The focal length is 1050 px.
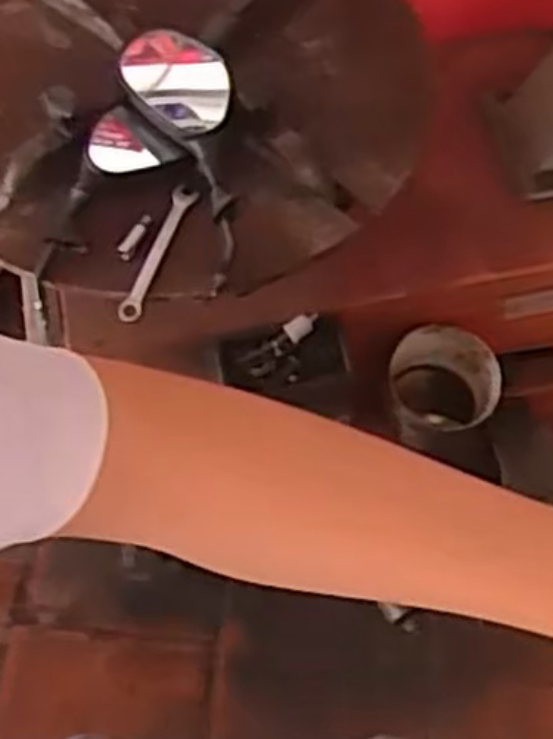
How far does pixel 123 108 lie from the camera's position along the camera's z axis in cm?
100.4

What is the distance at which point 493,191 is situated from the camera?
1254 mm

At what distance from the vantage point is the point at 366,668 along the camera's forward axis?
152.9cm

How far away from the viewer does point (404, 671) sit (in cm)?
152.4

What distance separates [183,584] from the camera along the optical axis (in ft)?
5.07

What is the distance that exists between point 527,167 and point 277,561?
898 mm

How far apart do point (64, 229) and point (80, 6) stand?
29.1 centimetres

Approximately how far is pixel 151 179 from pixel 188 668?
31.60 inches

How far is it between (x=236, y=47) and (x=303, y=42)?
3.24 inches

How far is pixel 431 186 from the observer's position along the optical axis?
49.51 inches

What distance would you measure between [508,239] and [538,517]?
805 mm

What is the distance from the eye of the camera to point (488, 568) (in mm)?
455

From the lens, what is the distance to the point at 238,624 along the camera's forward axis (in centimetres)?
153.1

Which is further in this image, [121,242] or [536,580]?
[121,242]

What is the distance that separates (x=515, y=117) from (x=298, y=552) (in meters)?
0.94

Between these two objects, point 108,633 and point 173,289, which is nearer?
point 173,289

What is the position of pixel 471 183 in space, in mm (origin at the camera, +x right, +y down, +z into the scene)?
(232, -222, 1254)

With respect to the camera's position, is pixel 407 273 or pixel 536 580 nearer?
pixel 536 580

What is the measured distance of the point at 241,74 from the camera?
3.349ft

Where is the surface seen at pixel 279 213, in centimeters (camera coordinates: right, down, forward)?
(0.3, -14.6, 97.7)

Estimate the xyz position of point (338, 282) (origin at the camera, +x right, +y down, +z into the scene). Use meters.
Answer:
(0.070, -0.099, 1.188)

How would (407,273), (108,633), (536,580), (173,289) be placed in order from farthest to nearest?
(108,633), (407,273), (173,289), (536,580)

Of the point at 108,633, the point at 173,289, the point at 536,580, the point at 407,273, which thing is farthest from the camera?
the point at 108,633
